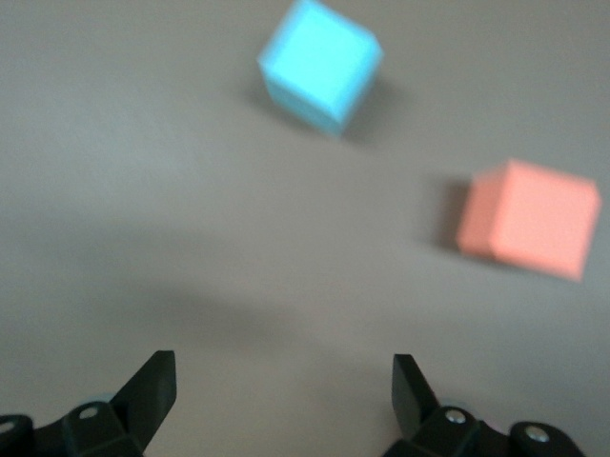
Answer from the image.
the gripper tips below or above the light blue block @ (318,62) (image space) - below
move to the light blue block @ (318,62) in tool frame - right by 0.7 inches, up by 6.7 inches, forward by 3.9 inches
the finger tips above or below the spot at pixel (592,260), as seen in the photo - below
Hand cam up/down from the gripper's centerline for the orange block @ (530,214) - up
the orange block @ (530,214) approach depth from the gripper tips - 3.0 inches
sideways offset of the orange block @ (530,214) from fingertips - right by 6.0 inches
